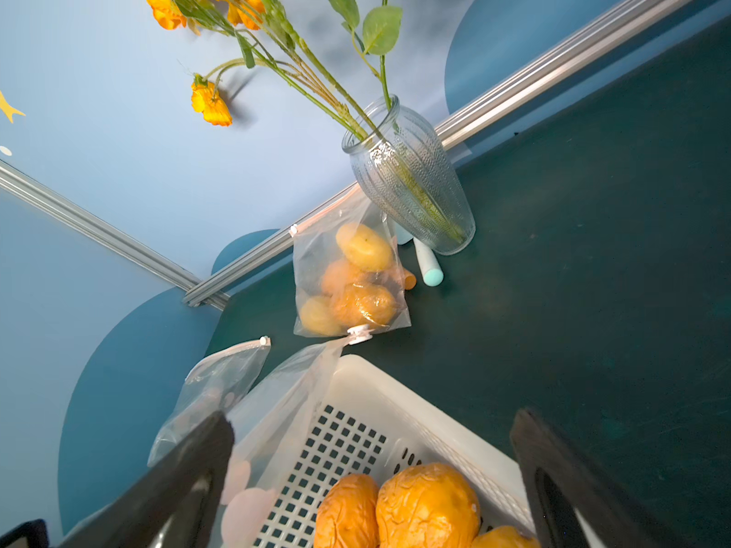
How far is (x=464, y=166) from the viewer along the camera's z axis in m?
0.499

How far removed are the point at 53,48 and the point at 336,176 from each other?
1.491 feet

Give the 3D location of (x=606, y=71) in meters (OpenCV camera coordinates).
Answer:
(0.312, -0.245, 0.385)

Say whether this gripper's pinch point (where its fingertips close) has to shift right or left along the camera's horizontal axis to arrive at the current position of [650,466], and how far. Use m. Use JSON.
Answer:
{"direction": "right", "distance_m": 0.189}

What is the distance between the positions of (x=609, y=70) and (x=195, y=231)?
80.3cm

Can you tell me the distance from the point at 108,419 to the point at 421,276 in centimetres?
71.8

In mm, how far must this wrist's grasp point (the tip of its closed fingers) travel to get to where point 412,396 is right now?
141

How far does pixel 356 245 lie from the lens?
1.413ft

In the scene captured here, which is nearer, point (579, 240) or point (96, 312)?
point (579, 240)

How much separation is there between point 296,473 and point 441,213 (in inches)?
11.64

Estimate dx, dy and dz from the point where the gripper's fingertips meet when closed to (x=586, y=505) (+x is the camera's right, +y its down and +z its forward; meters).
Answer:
(0.046, 0.000, -0.029)

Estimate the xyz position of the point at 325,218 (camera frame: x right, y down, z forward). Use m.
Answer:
(-0.066, -0.087, 0.510)

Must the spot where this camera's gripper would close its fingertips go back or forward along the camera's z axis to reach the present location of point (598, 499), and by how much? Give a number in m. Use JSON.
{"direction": "back", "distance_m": 0.032}

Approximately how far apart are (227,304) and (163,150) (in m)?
0.399

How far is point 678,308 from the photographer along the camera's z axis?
0.240 metres

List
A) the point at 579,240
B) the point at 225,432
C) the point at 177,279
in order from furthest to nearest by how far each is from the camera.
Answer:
1. the point at 177,279
2. the point at 579,240
3. the point at 225,432

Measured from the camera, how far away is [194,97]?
1.502 ft

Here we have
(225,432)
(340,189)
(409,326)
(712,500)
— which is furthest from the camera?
(340,189)

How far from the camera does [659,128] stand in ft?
1.061

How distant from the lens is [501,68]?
0.405 m

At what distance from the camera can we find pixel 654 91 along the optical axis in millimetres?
347

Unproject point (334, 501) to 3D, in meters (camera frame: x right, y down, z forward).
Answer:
(-0.027, 0.181, 0.271)

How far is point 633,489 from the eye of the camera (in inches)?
8.23

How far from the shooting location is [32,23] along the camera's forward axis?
16.66 inches

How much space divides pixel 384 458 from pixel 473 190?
35.3 centimetres

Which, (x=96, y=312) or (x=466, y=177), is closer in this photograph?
(x=466, y=177)

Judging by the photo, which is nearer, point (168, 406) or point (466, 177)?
point (466, 177)
